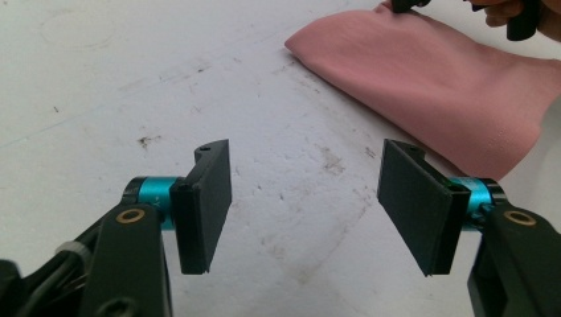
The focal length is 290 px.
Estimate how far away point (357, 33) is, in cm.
24.0
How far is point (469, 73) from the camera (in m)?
0.219
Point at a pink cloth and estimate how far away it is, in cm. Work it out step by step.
Location: (438, 79)
Opposite edges: (289, 38), (540, 127)
Size in the image = √((540 − 289)² + (127 − 38)²) = 266 px
Real size ≈ 18.7 cm
Distance from the camera = focal length × real size ÷ size in the image = 290 × 18.7 ÷ 266 = 20.4 cm
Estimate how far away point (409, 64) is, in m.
0.226
